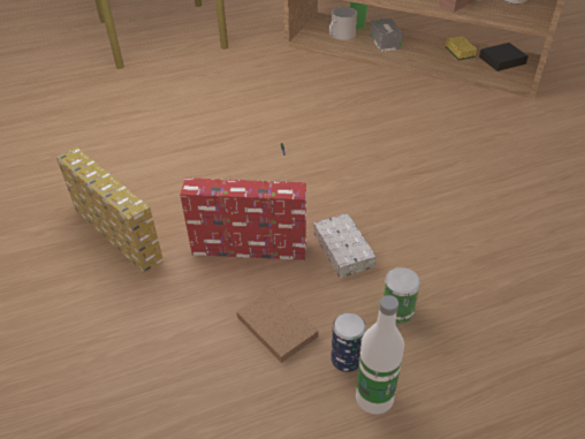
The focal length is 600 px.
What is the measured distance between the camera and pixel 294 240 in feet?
4.67

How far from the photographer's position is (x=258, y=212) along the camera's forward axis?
1.37 meters

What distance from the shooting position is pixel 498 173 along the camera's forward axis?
66.89 inches

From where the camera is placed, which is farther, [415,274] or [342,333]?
[415,274]

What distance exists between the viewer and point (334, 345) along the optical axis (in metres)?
1.19

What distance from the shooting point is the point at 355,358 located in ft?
3.94

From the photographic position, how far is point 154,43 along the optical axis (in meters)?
2.29

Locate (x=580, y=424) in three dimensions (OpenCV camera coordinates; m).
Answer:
(0.559, 0.397, 1.138)

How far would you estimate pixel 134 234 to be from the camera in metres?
1.36

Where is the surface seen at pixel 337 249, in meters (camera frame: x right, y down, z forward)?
(0.109, 0.072, 1.440)

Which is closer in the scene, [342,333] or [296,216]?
[342,333]

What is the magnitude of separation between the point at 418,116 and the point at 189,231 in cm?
87.3

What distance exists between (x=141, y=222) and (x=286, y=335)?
41.2 cm

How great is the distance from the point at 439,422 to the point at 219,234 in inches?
25.44

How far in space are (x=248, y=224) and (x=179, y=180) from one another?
1.274ft

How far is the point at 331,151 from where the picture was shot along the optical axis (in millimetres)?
1786
